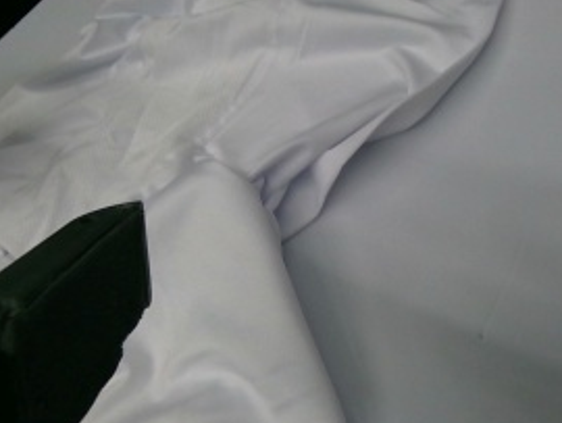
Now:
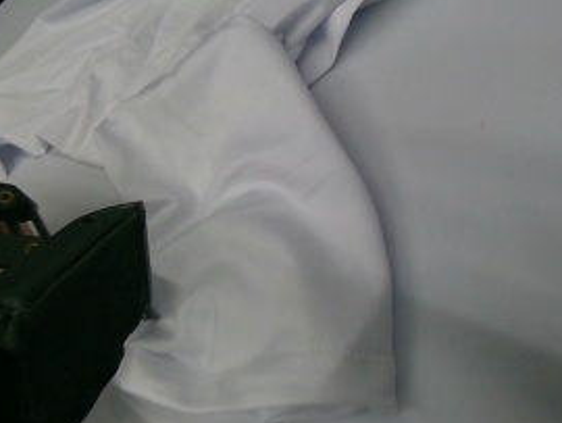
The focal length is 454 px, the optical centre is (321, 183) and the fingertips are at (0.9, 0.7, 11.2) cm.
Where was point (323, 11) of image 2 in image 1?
[311, 154]
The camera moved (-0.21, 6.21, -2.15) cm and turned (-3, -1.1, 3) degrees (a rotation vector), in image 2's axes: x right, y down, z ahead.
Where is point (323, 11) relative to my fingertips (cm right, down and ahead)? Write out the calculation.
In image 1: (311, 154)
Lens distortion: small
Without the rotation = (311, 154) rotated by (3, 1.1, -3) degrees = (318, 130)
Disparity in y = 130 - 11 = 119 px
Pixels from centre = 130 - 183 = -53 px
Depth = (focal length × move down - pixels from centre × move ahead) / disparity = (454 × 6.21 - (-53) × (-2.15)) / 119 = (2819.34 - 113.95) / 119 = 2705.39 / 119 = 22.7 cm
Right of the camera = (x - centre x) × depth / focal length = (323 - 321) × 22.7 / 454 = 0.1 cm
Down from the camera = (y - centre y) × depth / focal length = (11 - 183) × 22.7 / 454 = -8.6 cm
Offset = (right, down, depth) - fingertips = (0.1, -8.6, 22.7) - (0.9, 0.7, 11.2) = (-0.8, -9.3, 11.5) cm
Between the fingers? no
